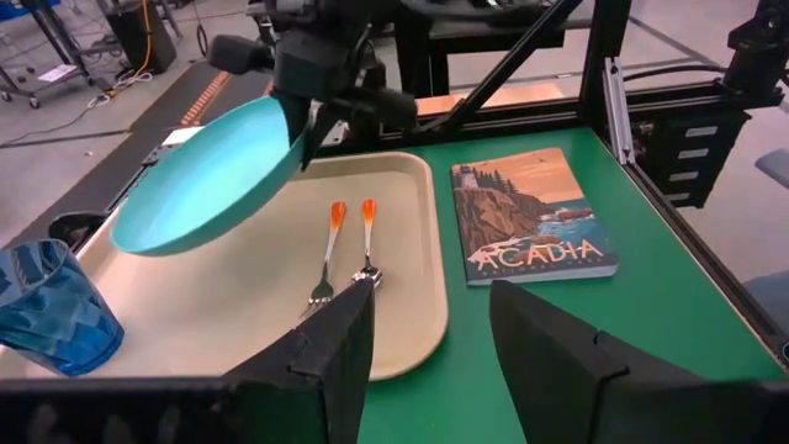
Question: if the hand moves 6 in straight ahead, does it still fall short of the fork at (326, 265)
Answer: yes

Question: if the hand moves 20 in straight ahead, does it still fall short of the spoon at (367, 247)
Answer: no

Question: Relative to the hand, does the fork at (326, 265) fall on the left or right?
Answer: For alignment with the fork at (326, 265), the direction of travel is left.

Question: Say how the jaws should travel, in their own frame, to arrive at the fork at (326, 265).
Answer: The hand-frame displacement from the fingertips to the fork at (326, 265) is 0.09 m left, 0.14 m down and 0.32 m forward.

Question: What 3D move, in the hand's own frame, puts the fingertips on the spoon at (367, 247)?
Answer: Measured from the fingertips in the gripper's frame, the spoon at (367, 247) lies 0.05 m left, 0.13 m down and 0.34 m forward.

